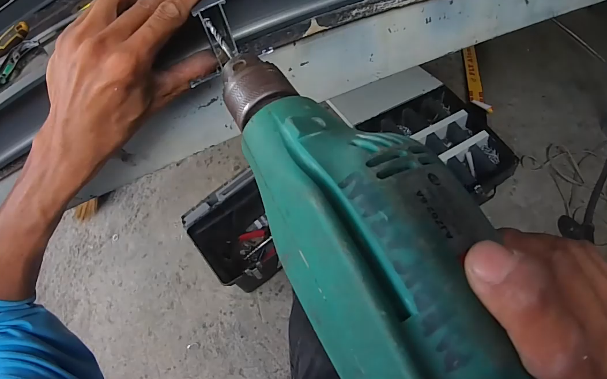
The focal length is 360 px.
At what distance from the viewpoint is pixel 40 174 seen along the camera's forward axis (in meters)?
0.19

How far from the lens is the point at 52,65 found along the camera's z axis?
0.17 m

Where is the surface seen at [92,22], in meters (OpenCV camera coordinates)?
(-0.120, -0.096, 0.161)

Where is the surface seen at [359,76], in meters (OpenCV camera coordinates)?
(0.053, -0.102, 0.309)

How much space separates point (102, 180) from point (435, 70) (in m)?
1.32

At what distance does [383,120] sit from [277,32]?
882mm

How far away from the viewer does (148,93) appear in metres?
0.19

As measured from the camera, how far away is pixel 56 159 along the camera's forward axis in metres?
0.19

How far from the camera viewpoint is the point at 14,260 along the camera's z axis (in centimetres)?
20.5

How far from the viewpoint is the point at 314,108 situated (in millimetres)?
129

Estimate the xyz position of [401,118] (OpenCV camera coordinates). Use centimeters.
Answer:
(32.4, -22.6, 110.7)

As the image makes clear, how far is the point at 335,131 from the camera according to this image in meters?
0.12

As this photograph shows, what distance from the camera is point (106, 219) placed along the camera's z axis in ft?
3.78

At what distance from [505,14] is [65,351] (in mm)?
559

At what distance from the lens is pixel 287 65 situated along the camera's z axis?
27.4 cm
